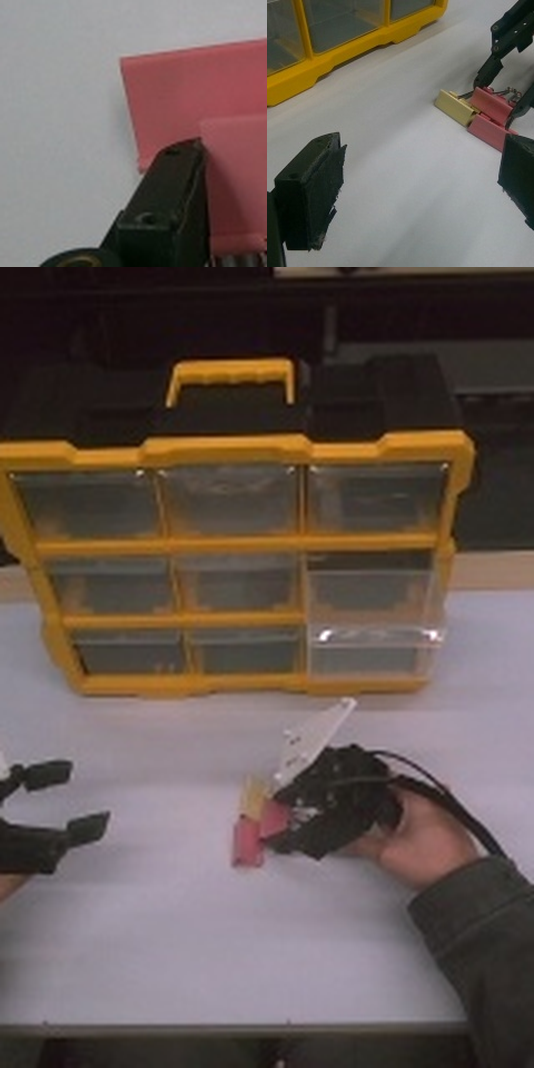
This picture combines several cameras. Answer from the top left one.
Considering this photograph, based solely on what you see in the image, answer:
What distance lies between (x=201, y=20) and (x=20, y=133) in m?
0.055

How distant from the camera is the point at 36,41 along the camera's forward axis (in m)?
0.147

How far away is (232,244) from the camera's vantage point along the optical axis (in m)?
0.084

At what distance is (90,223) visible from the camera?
123 mm

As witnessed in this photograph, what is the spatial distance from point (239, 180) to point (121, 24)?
7.4cm

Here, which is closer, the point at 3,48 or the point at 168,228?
the point at 168,228

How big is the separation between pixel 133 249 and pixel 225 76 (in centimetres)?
5.2

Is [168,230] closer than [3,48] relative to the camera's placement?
Yes

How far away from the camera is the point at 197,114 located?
0.108m

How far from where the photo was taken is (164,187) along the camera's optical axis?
78 millimetres

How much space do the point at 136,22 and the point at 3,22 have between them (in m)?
0.036

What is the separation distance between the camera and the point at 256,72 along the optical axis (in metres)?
0.107

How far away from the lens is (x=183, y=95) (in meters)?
0.109

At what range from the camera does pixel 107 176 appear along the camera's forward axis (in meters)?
0.127

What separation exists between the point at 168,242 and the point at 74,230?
5.9 centimetres

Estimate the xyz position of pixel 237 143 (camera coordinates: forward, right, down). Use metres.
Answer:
(0.083, 0.017, 0.002)

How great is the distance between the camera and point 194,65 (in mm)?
110

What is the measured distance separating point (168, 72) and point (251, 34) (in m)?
0.036

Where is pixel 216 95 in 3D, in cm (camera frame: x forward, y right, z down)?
(11.0, 1.8, -0.8)

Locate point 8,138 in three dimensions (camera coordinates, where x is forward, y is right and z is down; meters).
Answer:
(0.137, -0.029, 0.001)
